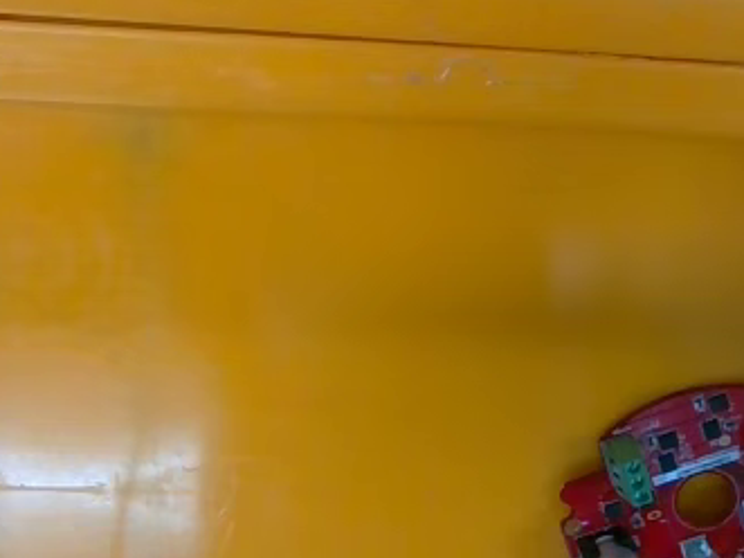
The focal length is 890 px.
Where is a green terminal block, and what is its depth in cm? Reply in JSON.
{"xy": [623, 460], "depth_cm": 26.4}
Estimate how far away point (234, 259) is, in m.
0.248
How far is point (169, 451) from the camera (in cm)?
26.8
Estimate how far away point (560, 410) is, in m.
0.273
